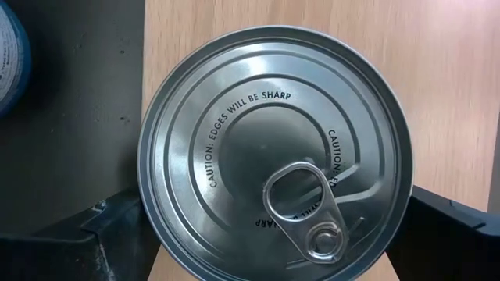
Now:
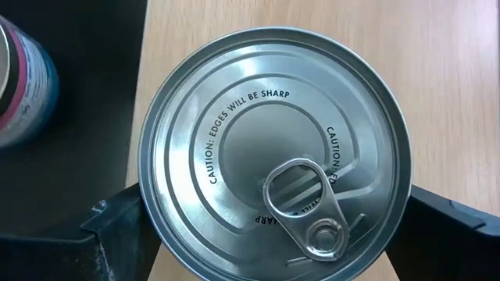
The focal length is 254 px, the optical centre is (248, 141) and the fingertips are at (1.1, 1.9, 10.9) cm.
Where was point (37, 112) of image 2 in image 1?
[11, 82]
